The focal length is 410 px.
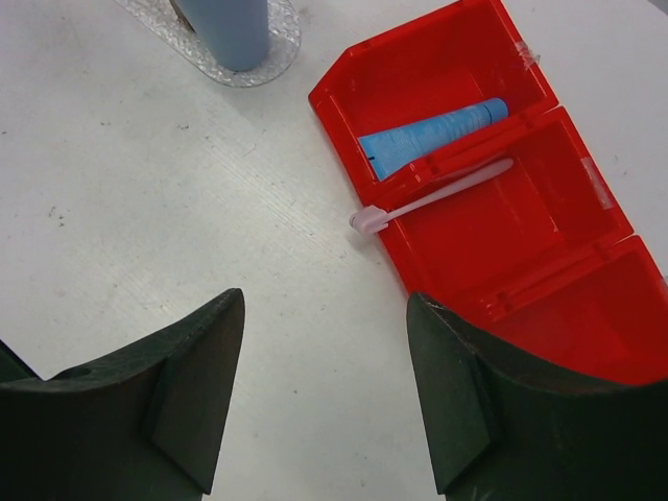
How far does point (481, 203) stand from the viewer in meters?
0.406

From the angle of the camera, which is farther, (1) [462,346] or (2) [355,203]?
(2) [355,203]

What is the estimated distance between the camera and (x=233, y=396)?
0.381m

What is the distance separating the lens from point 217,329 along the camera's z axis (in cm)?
11.4

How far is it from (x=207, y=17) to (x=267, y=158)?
0.132m

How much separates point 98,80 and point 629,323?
564mm

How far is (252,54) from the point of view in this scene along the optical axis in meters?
0.391

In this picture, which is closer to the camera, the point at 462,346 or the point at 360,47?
the point at 462,346

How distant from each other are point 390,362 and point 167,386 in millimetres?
329

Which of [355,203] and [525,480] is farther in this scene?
[355,203]

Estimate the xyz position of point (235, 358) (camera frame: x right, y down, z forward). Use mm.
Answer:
(-33, 37, 139)

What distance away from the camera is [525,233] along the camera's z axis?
0.403 meters

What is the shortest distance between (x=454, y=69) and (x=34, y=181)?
43.7 cm

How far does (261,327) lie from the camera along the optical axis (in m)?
0.389

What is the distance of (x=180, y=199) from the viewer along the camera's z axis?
0.404 meters

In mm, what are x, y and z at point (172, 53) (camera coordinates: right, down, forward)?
(-165, -203, 423)

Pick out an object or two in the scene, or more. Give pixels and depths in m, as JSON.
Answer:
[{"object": "toothbrush", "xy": [443, 190], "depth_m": 0.373}, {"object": "red bin", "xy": [501, 251], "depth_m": 0.400}]

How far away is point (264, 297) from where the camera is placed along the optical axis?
393 mm
